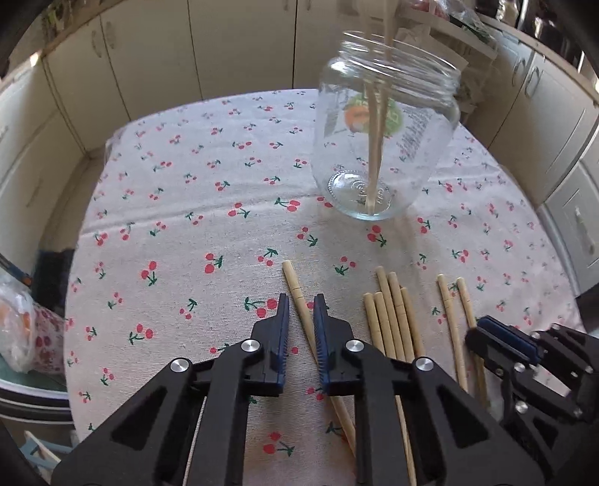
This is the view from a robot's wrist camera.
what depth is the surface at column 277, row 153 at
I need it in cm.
19.8 centimeters
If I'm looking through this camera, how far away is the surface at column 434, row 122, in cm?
9.1 centimeters
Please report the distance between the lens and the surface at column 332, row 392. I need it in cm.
6.6 centimeters
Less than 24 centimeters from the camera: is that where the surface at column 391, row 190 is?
Yes
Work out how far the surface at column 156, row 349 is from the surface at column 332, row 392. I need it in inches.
4.1 inches
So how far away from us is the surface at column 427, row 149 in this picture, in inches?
4.2 inches
